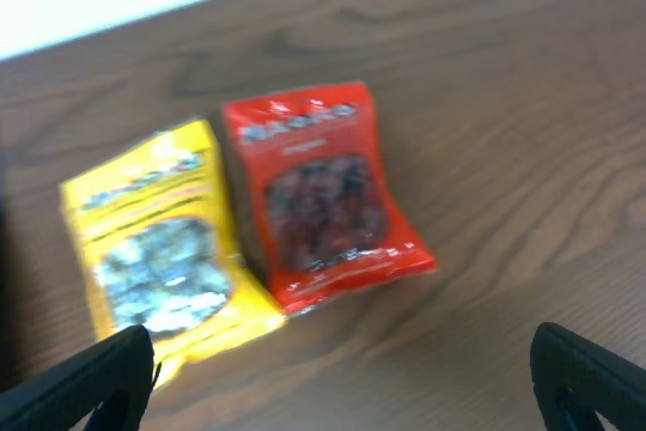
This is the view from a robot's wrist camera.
Query: With a barrier placed midway between the red packet at pixel (343,246) and the yellow packet at pixel (146,211), which side of it in the image, right or left, would the arm reach to grab the red packet at pixel (343,246)?
Result: right
Query: Turn the photo upside down with a half-turn. Is the yellow packet at pixel (146,211) then to the left or right of the red packet at pixel (343,246)?
Result: right
